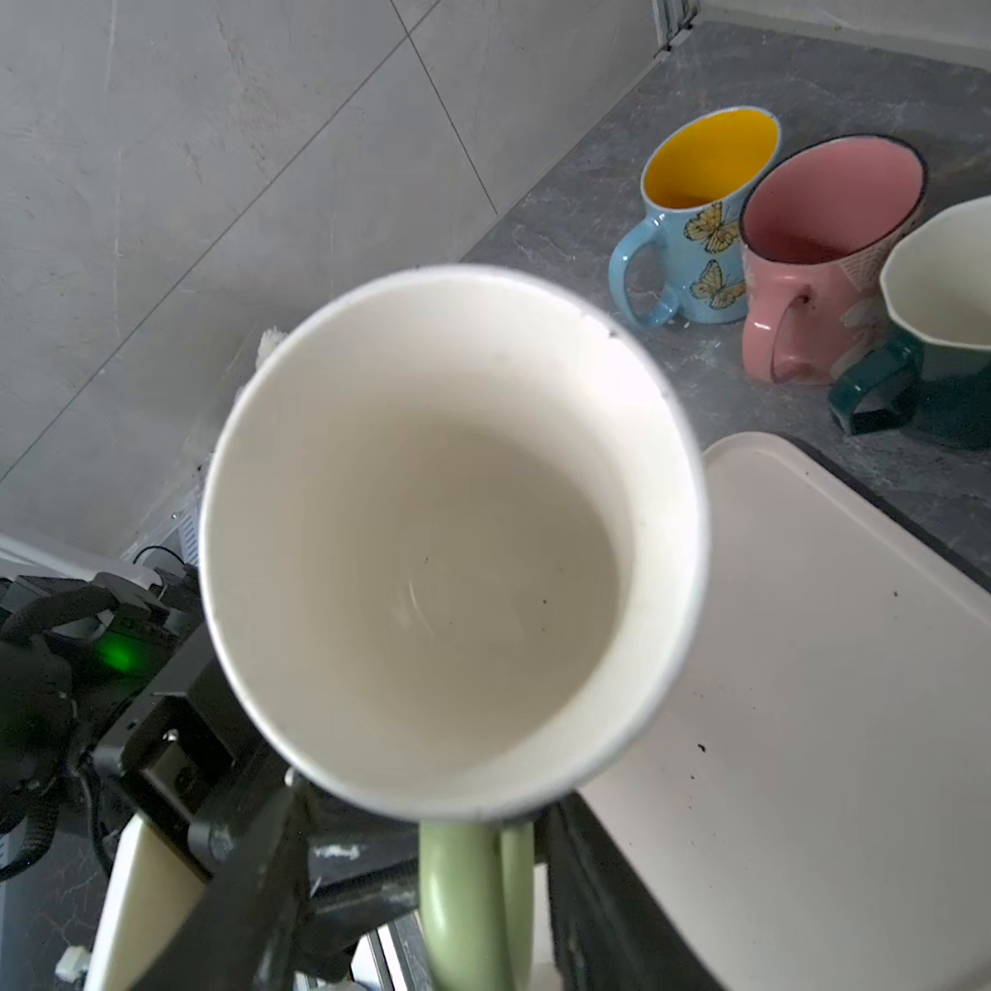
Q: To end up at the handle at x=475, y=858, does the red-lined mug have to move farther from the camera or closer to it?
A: closer
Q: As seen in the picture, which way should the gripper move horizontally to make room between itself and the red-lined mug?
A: left
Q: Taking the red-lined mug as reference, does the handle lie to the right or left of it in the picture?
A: left
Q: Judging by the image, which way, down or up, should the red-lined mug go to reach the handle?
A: down
